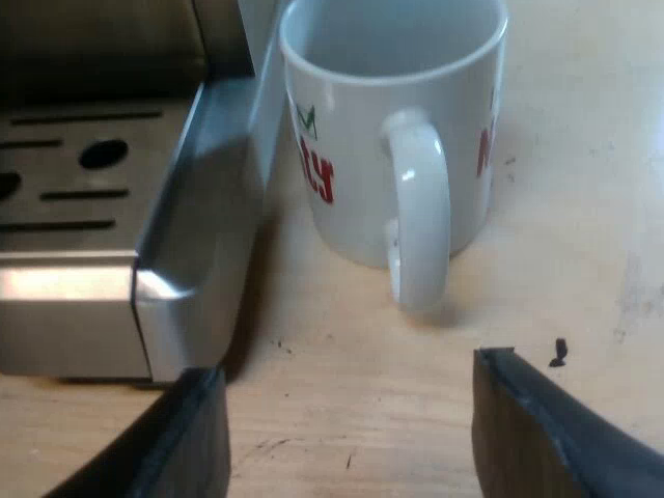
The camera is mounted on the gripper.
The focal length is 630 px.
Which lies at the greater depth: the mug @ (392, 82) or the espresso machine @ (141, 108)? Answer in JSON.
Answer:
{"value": "espresso machine"}
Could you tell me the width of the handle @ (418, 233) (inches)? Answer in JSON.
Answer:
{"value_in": 0.6}
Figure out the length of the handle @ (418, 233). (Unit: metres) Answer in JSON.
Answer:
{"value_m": 0.070}
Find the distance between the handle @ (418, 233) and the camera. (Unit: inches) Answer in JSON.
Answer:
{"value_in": 7.7}
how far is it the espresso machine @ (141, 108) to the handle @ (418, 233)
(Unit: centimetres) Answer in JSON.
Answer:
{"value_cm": 14.1}
